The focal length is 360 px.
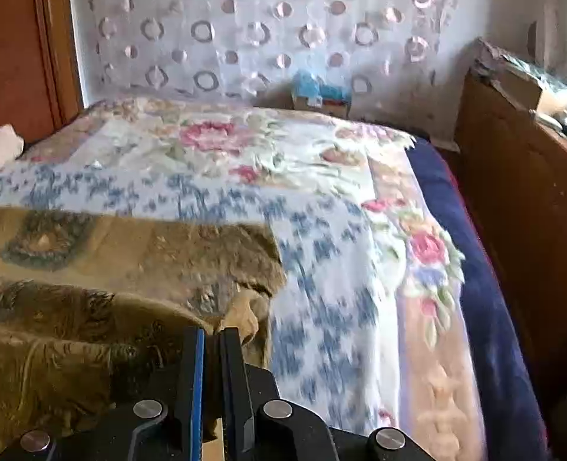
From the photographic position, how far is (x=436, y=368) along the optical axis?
21.64 inches

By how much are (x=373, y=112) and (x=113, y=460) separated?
219.0 cm

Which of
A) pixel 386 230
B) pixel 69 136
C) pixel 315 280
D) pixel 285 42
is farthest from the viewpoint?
pixel 285 42

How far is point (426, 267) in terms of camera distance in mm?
774

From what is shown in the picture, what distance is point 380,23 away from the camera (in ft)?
5.717

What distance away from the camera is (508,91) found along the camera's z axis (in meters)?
1.447

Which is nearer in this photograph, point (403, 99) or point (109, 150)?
point (109, 150)

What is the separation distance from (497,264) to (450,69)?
3.694 ft

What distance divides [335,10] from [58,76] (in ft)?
4.692

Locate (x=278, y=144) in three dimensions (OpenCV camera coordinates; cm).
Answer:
(-1.2, -29.1, 123.7)

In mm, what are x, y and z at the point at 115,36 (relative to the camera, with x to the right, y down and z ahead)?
(-977, -1224, 1885)

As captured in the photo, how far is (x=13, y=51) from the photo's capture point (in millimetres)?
912

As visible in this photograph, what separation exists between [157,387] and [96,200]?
402 mm

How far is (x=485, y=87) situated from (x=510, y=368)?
1630 millimetres

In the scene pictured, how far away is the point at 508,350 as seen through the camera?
56.1 cm

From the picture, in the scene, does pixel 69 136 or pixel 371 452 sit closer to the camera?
pixel 371 452

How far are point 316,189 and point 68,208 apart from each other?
70.6 cm

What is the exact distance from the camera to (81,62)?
198.6cm

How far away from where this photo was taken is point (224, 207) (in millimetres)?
434

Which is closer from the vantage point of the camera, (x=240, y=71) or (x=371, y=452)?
(x=371, y=452)

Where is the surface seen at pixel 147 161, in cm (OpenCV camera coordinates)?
(-41.3, -21.8, 107.1)

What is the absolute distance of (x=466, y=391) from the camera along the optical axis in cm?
50.5

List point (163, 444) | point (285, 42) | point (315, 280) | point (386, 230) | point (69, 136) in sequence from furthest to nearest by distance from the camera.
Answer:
point (285, 42)
point (69, 136)
point (386, 230)
point (315, 280)
point (163, 444)
